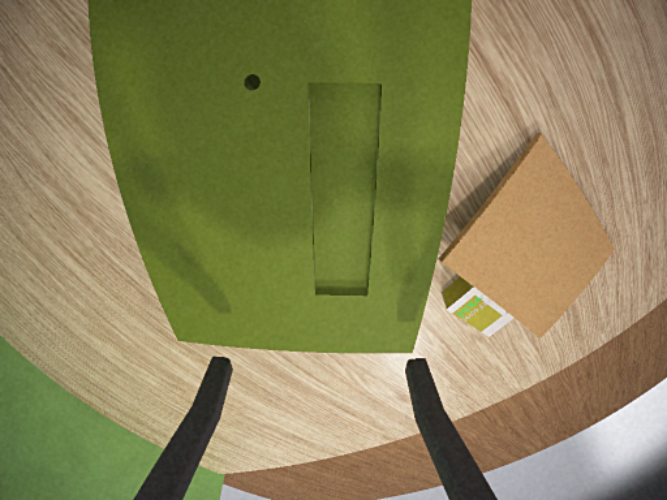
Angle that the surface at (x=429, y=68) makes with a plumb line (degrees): 90 deg
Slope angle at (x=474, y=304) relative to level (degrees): 0 deg
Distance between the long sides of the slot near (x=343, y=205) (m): 0.025 metres
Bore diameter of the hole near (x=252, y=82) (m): 0.006 metres
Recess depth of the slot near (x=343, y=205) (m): 0.004 metres
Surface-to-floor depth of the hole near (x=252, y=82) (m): 0.006 metres
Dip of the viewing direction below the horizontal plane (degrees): 55 deg
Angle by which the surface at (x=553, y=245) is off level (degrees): 11 deg
